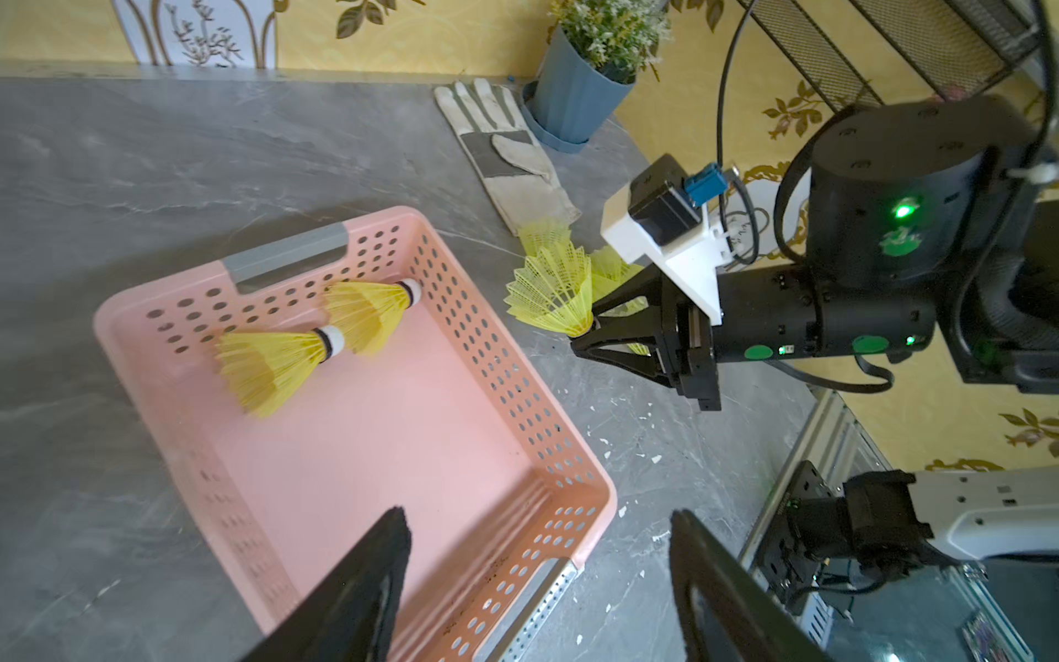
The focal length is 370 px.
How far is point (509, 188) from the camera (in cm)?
50.2
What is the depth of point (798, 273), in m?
0.205
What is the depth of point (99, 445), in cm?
23.7
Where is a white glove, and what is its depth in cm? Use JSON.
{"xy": [516, 171], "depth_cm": 52.6}
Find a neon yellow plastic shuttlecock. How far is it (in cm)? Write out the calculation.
Position in the image: (549, 293)
Edges: (514, 273), (592, 295)
Size in the image = √((592 − 514)² + (295 − 273)²) = 81 px
Physical size ≈ 6.1 cm
Distance = focal length × physical size ÷ size in the image = 370 × 6.1 ÷ 81 = 27.9 cm
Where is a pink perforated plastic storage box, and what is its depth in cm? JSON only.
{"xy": [436, 428], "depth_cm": 33.2}
